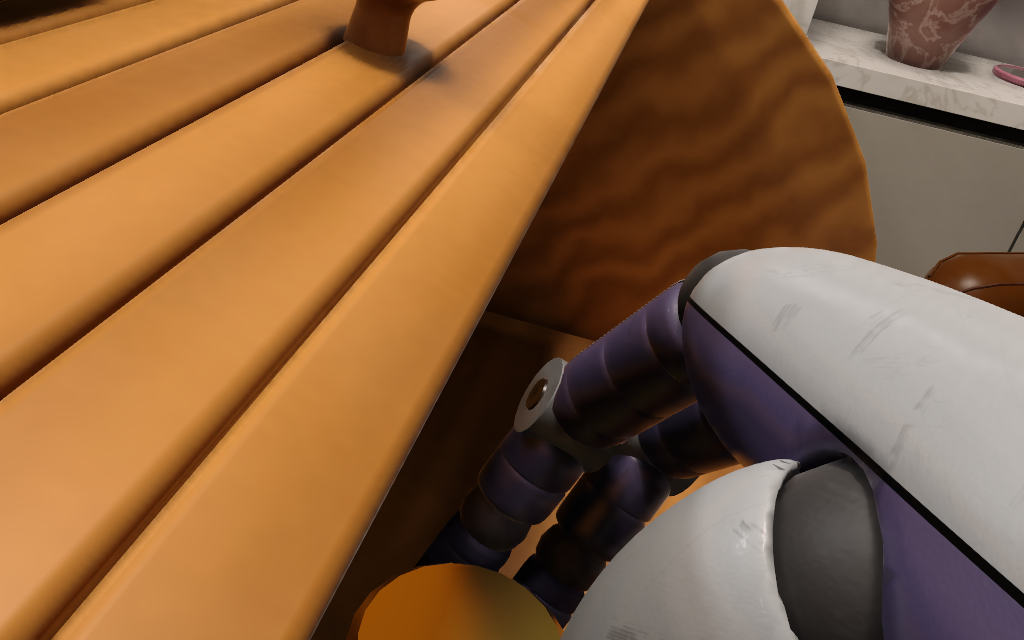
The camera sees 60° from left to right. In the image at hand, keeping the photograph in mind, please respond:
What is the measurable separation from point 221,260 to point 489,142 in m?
0.046

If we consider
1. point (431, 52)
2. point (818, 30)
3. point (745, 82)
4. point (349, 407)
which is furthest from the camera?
point (818, 30)

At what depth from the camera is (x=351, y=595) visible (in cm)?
23.1

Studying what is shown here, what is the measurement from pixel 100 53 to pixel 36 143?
0.074 ft

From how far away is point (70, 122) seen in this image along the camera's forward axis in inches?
2.90

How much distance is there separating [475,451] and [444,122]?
7.79 inches

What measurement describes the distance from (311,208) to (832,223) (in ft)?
0.912

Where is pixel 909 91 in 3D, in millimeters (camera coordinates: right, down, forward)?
(552, -317, 1233)

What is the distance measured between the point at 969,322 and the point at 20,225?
8.1 cm

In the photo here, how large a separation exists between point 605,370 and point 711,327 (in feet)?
0.140

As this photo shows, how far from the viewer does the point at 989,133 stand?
125.8 centimetres

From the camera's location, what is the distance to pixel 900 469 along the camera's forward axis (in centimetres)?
7.4

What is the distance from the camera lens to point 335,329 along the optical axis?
6.4 centimetres

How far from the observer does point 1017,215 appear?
1.283 m

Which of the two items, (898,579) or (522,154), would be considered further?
(522,154)

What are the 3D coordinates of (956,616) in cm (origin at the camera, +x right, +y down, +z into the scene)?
(3.1, 2.1, 6.3)

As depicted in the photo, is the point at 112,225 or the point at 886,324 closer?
the point at 112,225

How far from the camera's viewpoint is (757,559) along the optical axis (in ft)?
0.259

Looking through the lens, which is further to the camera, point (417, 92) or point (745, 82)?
point (745, 82)

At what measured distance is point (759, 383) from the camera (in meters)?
0.100

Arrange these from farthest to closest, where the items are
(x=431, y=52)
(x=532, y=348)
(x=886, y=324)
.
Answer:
1. (x=532, y=348)
2. (x=431, y=52)
3. (x=886, y=324)

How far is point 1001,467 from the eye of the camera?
0.216 feet

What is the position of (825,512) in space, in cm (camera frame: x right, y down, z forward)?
(2.8, 1.7, 7.9)
